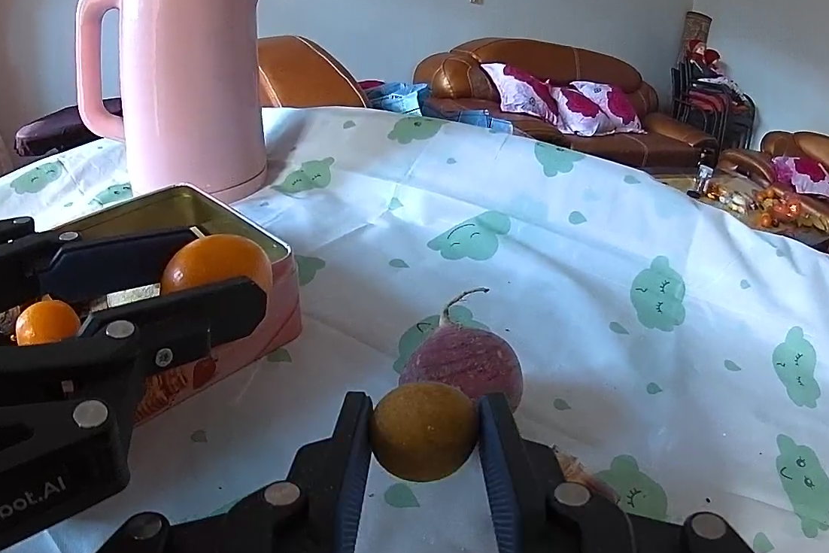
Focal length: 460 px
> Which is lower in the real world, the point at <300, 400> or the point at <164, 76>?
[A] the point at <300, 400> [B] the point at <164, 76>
A
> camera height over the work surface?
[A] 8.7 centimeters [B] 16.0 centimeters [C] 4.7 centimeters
B
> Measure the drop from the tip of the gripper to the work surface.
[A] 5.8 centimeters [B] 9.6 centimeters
A
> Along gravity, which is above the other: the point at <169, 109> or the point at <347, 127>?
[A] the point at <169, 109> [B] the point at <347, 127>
A
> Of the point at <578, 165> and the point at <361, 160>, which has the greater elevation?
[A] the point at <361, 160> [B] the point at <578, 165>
B
